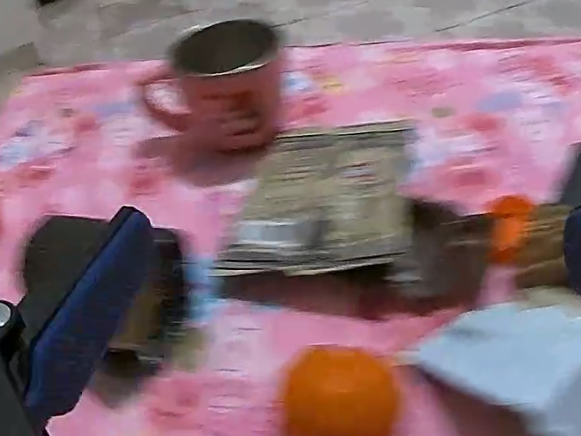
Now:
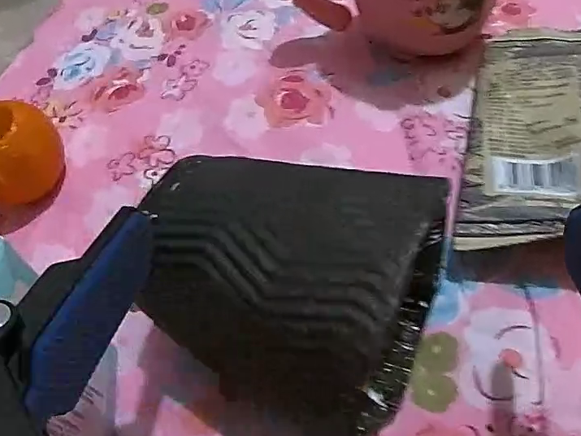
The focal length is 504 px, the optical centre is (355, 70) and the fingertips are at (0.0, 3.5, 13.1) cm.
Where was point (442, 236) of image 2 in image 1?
[185, 268]
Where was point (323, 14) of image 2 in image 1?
[169, 121]
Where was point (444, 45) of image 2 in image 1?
[238, 142]
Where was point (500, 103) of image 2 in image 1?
[266, 183]
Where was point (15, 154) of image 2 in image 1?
out of view
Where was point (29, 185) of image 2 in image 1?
out of view
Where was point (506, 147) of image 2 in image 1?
[258, 213]
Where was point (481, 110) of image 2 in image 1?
[254, 188]
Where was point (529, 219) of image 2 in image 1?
[252, 260]
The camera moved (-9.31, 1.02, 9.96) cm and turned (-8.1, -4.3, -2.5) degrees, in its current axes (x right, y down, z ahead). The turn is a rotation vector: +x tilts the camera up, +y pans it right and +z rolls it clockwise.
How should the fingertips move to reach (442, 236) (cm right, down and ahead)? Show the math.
In image 1: (185, 268)
Lens distortion: too large to triangulate
Depth ~ 13.6 cm
Right of the camera ~ 2.5 cm
Down from the camera ~ 4.7 cm
From the fingertips = (right, down, depth) - fingertips = (2.5, 4.7, 13.6) - (0.0, 3.5, 13.1) = (2.5, 1.2, 0.5) cm
Between the fingers? maybe
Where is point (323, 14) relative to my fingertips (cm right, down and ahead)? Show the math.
In image 1: (169, 121)
Lens distortion: too large to triangulate
Depth ~ 24.6 cm
Right of the camera = (x - centre x) * depth / focal length = (323 - 355) * 24.6 / 504 = -1.6 cm
Down from the camera = (y - centre y) * depth / focal length = (14 - 70) * 24.6 / 504 = -2.7 cm
From the fingertips = (right, down, depth) - fingertips = (-1.6, -2.7, 24.6) - (0.0, 3.5, 13.1) = (-1.6, -6.2, 11.5) cm
Between the fingers? no
